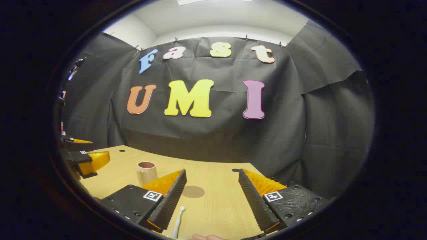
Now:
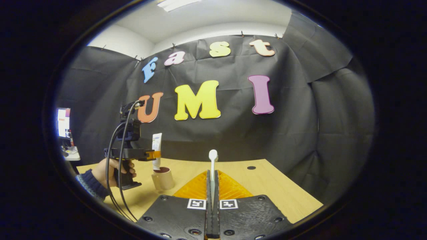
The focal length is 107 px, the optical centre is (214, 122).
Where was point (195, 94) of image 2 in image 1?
[189, 91]
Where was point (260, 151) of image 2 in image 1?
[246, 155]
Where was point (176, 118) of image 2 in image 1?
[166, 112]
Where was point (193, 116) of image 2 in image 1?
[183, 113]
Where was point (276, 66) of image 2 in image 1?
[273, 74]
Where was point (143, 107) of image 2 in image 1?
[134, 97]
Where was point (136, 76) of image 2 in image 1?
[132, 65]
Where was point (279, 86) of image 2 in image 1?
[272, 93]
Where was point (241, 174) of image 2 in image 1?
[223, 176]
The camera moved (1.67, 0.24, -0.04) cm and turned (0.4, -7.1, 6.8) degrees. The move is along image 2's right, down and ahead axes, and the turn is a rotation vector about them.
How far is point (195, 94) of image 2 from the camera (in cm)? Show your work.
In image 1: (189, 91)
Lens distortion: too large to triangulate
Depth ~ 75.5 cm
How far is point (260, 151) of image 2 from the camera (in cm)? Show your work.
In image 1: (246, 155)
Lens distortion: too large to triangulate
Depth ~ 64.1 cm
